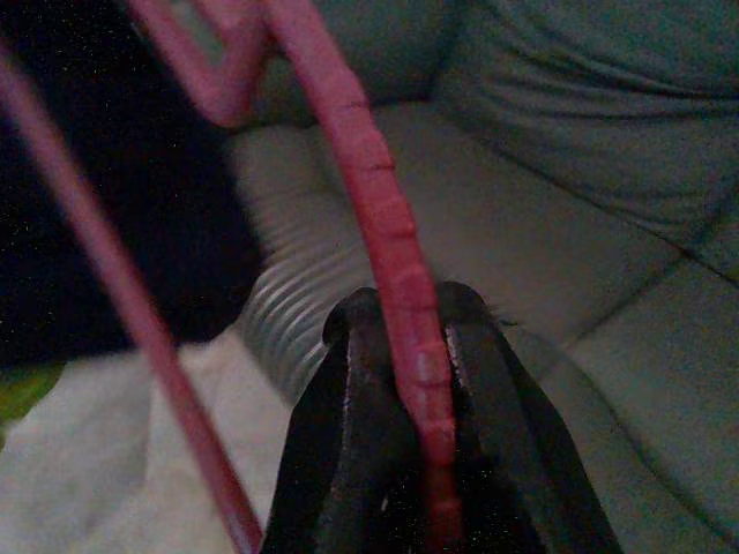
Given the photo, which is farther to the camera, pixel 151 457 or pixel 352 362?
pixel 151 457

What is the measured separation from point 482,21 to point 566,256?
377mm

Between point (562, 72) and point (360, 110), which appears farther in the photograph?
point (562, 72)

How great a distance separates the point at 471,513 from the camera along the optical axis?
0.060 meters

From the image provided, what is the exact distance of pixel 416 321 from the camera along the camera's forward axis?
6.5cm

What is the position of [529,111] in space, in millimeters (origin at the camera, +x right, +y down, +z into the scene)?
(232, -228, 670)

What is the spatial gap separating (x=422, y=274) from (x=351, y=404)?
0.067ft

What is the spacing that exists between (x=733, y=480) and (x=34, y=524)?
36.96 inches

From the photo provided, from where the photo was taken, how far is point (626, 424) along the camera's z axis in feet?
1.425

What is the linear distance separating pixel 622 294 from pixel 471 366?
55.7 cm

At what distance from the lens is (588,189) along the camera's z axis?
2.139 ft

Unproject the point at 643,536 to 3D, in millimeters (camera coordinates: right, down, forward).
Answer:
(213, 206, 359)

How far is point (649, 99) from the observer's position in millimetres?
595

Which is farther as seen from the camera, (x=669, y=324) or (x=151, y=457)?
(x=151, y=457)

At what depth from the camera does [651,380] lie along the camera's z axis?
0.459 m

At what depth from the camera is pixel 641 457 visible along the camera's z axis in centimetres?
41.4

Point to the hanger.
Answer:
(381, 221)

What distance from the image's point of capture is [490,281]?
541 millimetres
